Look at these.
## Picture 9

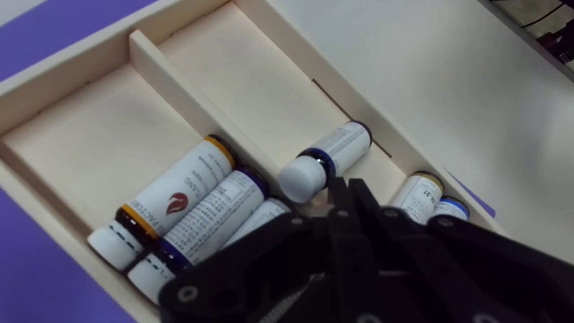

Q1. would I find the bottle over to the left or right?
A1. left

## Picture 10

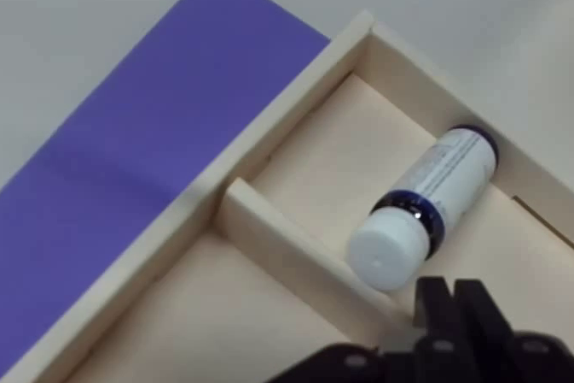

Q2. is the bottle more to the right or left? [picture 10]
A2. right

